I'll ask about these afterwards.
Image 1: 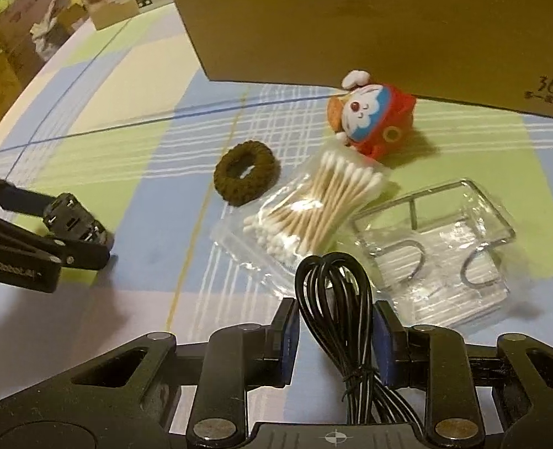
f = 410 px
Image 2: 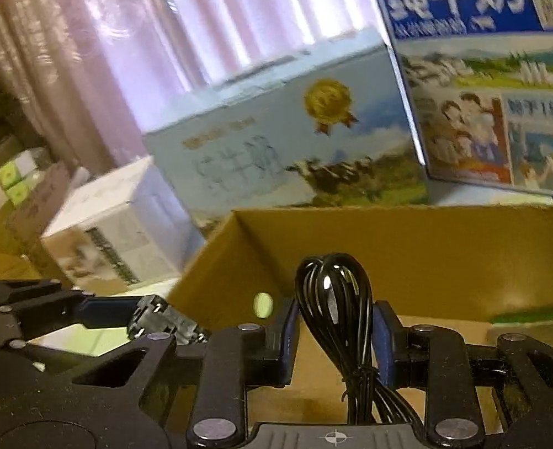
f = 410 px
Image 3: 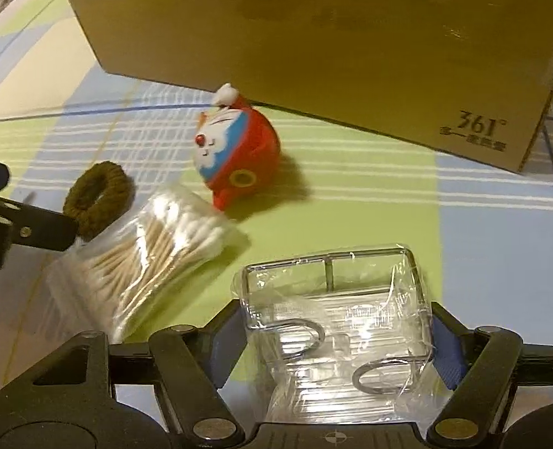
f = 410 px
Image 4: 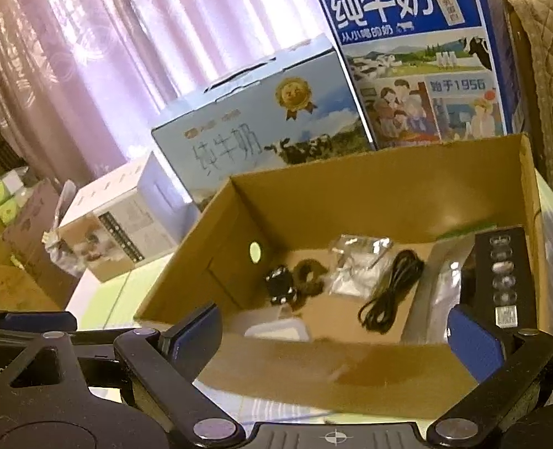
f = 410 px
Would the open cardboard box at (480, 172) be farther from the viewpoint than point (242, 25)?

no

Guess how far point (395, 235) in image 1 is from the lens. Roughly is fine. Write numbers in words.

two hundred nineteen millimetres

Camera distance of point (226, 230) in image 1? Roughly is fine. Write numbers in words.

two hundred sixty-one millimetres

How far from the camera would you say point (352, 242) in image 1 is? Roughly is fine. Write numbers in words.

two hundred twenty-five millimetres

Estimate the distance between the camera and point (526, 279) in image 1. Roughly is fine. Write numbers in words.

one hundred eighty-three millimetres

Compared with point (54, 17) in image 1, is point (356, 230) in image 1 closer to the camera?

yes

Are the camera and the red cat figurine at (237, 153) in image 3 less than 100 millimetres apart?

no

